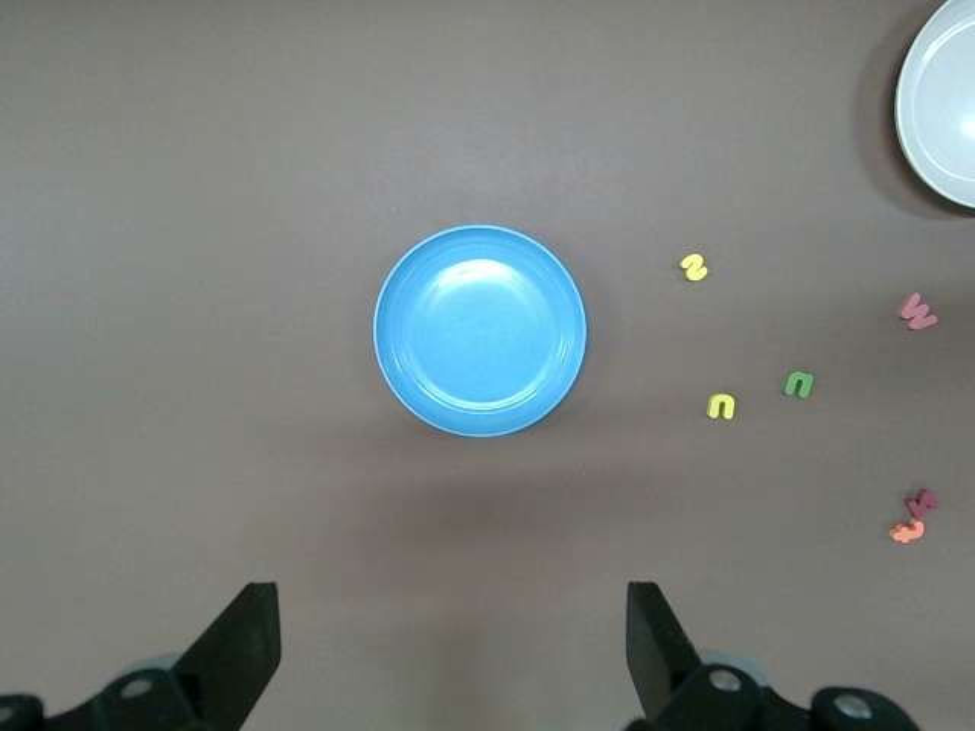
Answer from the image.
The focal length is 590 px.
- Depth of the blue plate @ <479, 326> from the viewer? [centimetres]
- It's 56.5 centimetres away.
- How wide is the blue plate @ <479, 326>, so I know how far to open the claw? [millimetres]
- It measures about 197 millimetres.
